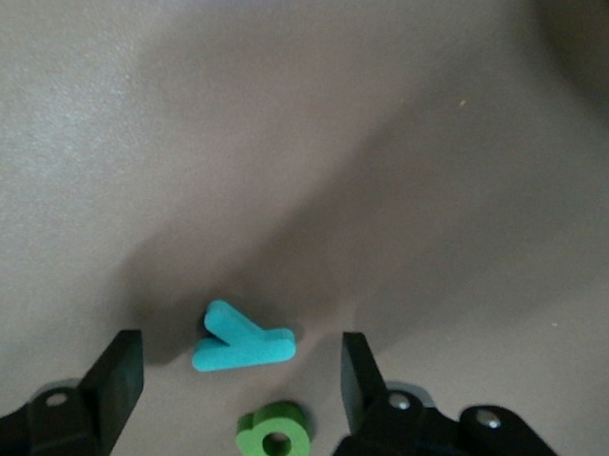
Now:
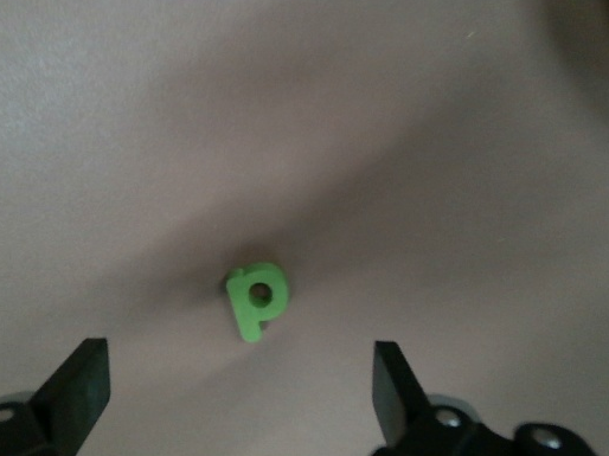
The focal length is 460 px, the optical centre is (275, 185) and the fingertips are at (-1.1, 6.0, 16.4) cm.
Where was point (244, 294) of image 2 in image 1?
[257, 444]
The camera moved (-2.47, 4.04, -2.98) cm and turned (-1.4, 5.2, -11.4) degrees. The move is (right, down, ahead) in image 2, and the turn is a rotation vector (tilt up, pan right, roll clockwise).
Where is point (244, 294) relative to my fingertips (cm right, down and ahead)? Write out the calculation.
Same point in image 1: (257, 444)
Lens distortion: small
With the camera's turn undone = (257, 444) rotated by (1.4, -5.2, 11.4) degrees = (166, 420)
Shift in y = 420 - 294 = 126 px
Pixels from centre = 420 - 185 = 235 px
Depth = (focal length × move down - pixels from centre × move ahead) / shift = (460 × 4.04 - 235 × (-2.98)) / 126 = (1858.4 - (-700.3)) / 126 = 2558.7 / 126 = 20.3 cm
Right of the camera = (x - centre x) × depth / focal length = (244 - 275) × 20.3 / 460 = -1.4 cm
Down from the camera = (y - centre y) × depth / focal length = (294 - 185) × 20.3 / 460 = 4.8 cm
From the fingertips = (right, down, depth) - fingertips = (-1.4, 4.8, 20.3) - (-1.1, 6.0, 16.4) = (-0.3, -1.2, 3.9) cm
Between the fingers? no
